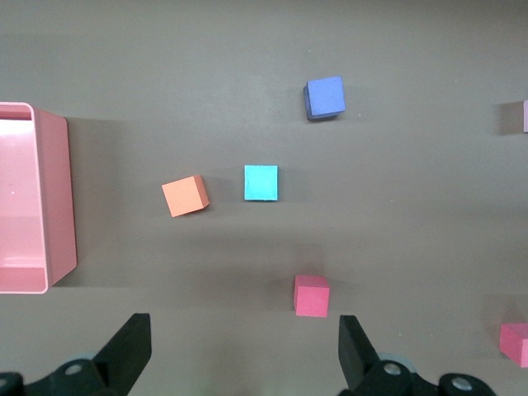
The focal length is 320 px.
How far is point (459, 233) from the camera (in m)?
0.64
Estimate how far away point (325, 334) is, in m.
0.67
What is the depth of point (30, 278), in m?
0.60
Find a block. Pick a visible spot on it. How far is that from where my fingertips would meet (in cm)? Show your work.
Where the fingertips would meet: pixel (246, 322), depth ≈ 16.4 cm
Block: pixel (186, 195), depth ≈ 56.7 cm
Ahead = object depth - fingertip depth = 56.7 - 16.4 = 40.3 cm
Right of the fingertips ≈ -13.2 cm
Down from the fingertips ≈ -7.2 cm
Straight-line distance = sqrt(ahead^2 + right^2 + down^2) = sqrt(40.3^2 + (-13.2)^2 + (-7.2)^2) = 43.0 cm
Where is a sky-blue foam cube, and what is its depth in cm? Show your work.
Position in the image: (261, 177)
Edge pixels: (261, 165), (261, 200)
Span in the image = 200 - 165 = 35 px
Physical span ≈ 6.1 cm
Distance from the camera = focal length * physical span / span in the image = 320 * 6.1 / 35 = 55.8 cm
